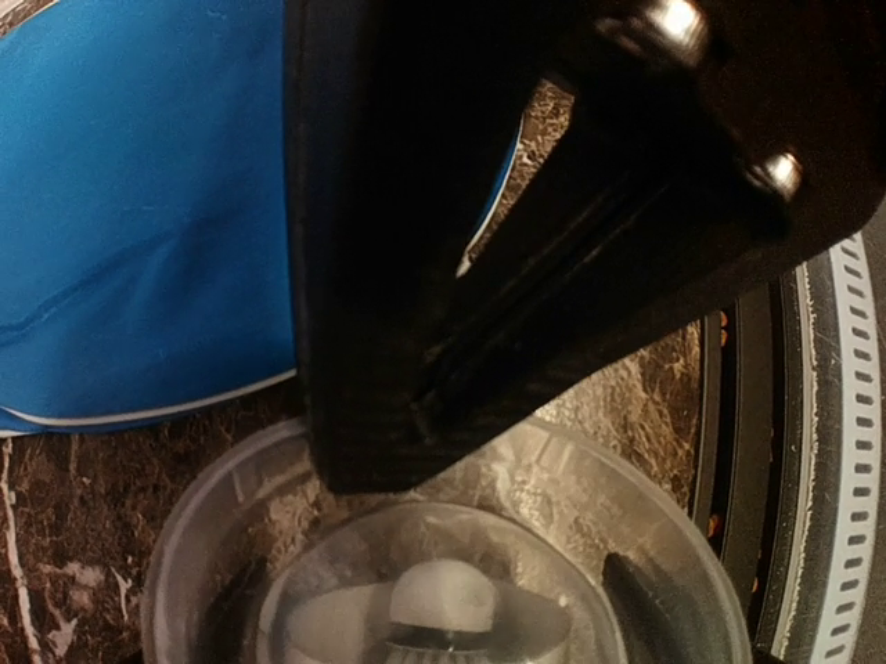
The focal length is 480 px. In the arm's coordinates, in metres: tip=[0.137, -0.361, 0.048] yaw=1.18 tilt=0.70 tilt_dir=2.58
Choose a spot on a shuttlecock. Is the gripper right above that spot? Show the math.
Shuttlecock: at (445, 601)
Where the gripper would land: (426, 558)
Gap right in the picture ≈ 0.005 m
Gap up in the picture ≈ -0.012 m
Picture right, in the arm's axes = (cos(yaw), sin(yaw)) = (cos(1.18), sin(1.18)) = (0.381, 0.925)
Picture up, in the arm's axes = (-sin(yaw), cos(yaw)) = (-0.925, 0.381)
Move = gap right * picture right + gap up * picture up = 0.005 * (0.381, 0.925) + (-0.012) * (-0.925, 0.381) = (0.013, 0.000) m
New position = tip + move = (0.137, -0.361) + (0.013, 0.000) = (0.150, -0.361) m
Length of the move = sqrt(0.013^2 + 0.000^2) = 0.013 m
Lined up (within 0.02 m)? 0.013 < 0.02, so yes
